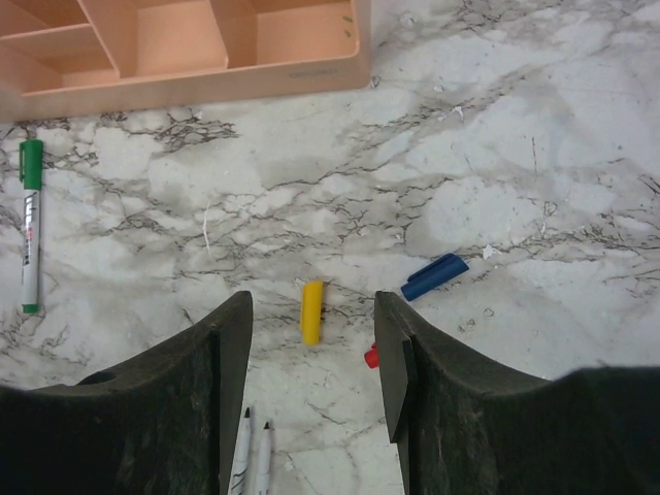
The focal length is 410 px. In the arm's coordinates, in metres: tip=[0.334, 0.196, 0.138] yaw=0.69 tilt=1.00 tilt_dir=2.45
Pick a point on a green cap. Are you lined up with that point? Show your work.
Green cap: pixel (33, 146)
Going straight down, the gripper lands at: (368, 293)
Offset right in the image: about -0.270 m
Offset up in the image: about 0.118 m
Image right, in the arm's axes = (cos(yaw), sin(yaw)) = (cos(0.69), sin(0.69)) = (0.771, 0.637)
Image up, in the arm's axes = (-sin(yaw), cos(yaw)) = (-0.637, 0.771)
Move = offset right * image right + offset up * image up = -0.270 * (0.771, 0.637) + 0.118 * (-0.637, 0.771) = (-0.283, -0.081) m
Target = tip + move = (0.334, 0.196) + (-0.283, -0.081) = (0.051, 0.115) m
Distance to move = sqrt((-0.283)^2 + (-0.081)^2) = 0.294 m
Lined up (within 0.02 m)? 0.294 >= 0.02, so no
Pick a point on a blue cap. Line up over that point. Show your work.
Blue cap: pixel (446, 268)
Going straight down, the gripper lands at: (368, 293)
Offset right in the image: about 0.049 m
Offset up in the image: about 0.015 m
Image right, in the arm's axes = (cos(yaw), sin(yaw)) = (cos(0.69), sin(0.69)) = (0.771, 0.637)
Image up, in the arm's axes = (-sin(yaw), cos(yaw)) = (-0.637, 0.771)
Move = offset right * image right + offset up * image up = 0.049 * (0.771, 0.637) + 0.015 * (-0.637, 0.771) = (0.028, 0.043) m
Target = tip + move = (0.334, 0.196) + (0.028, 0.043) = (0.362, 0.239) m
Distance to move = sqrt(0.028^2 + 0.043^2) = 0.051 m
Already lined up (within 0.02 m)? 0.051 >= 0.02, so no
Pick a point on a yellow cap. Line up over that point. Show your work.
Yellow cap: pixel (312, 291)
Going straight down, the gripper lands at: (368, 293)
Offset right in the image: about -0.035 m
Offset up in the image: about 0.002 m
Image right, in the arm's axes = (cos(yaw), sin(yaw)) = (cos(0.69), sin(0.69)) = (0.771, 0.637)
Image up, in the arm's axes = (-sin(yaw), cos(yaw)) = (-0.637, 0.771)
Move = offset right * image right + offset up * image up = -0.035 * (0.771, 0.637) + 0.002 * (-0.637, 0.771) = (-0.028, -0.021) m
Target = tip + move = (0.334, 0.196) + (-0.028, -0.021) = (0.306, 0.175) m
Distance to move = sqrt((-0.028)^2 + (-0.021)^2) = 0.035 m
Already lined up (within 0.02 m)? 0.035 >= 0.02, so no
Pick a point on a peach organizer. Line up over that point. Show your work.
Peach organizer: pixel (76, 57)
Going straight down, the gripper lands at: (368, 293)
Offset right in the image: about -0.200 m
Offset up in the image: about 0.168 m
Image right, in the arm's axes = (cos(yaw), sin(yaw)) = (cos(0.69), sin(0.69)) = (0.771, 0.637)
Image up, in the arm's axes = (-sin(yaw), cos(yaw)) = (-0.637, 0.771)
Move = offset right * image right + offset up * image up = -0.200 * (0.771, 0.637) + 0.168 * (-0.637, 0.771) = (-0.261, 0.002) m
Target = tip + move = (0.334, 0.196) + (-0.261, 0.002) = (0.073, 0.198) m
Distance to move = sqrt((-0.261)^2 + 0.002^2) = 0.261 m
Already lined up (within 0.02 m)? 0.261 >= 0.02, so no
